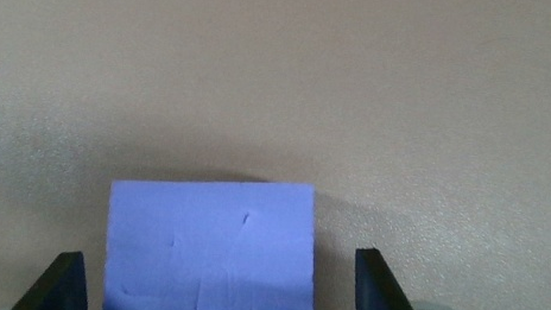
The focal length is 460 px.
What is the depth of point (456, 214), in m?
0.190
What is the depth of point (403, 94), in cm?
20.2
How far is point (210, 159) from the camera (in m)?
0.200
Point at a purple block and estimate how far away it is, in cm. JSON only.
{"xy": [211, 260], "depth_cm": 13.2}
